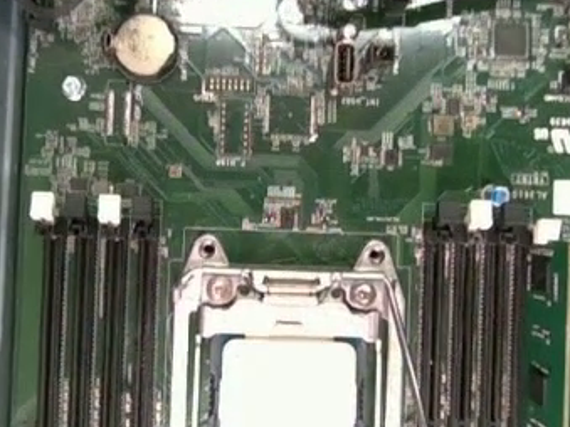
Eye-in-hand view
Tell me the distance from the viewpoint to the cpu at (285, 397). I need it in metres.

The cpu at (285, 397) sits about 0.214 metres away.

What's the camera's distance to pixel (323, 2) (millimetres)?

The camera is 224 millimetres from pixel (323, 2).

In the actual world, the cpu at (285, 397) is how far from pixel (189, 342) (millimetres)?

Approximately 36 millimetres.

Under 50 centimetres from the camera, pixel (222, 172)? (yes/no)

yes

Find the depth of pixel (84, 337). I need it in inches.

About 8.5 inches from the camera.

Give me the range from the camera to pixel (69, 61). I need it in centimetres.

I'd estimate 22.0 centimetres.

